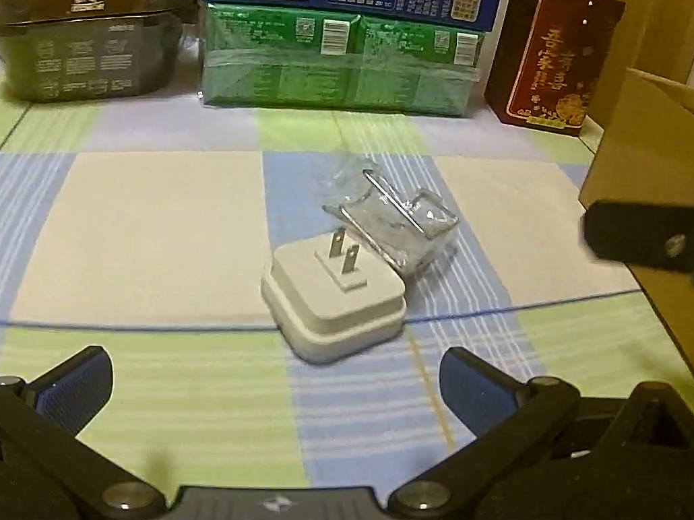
Operator: If I'm looking through this camera, how far away is the brown cardboard box @ (670, 139) (millimeters)?
Robot: The depth is 266 millimetres.
Operator: Do you know how wide the white plug adapter is (millimeters)?
Robot: About 65 millimetres across.
Operator: If I'm looking through this camera, how far away is the white plug adapter (millimeters)?
Robot: It's about 234 millimetres away.
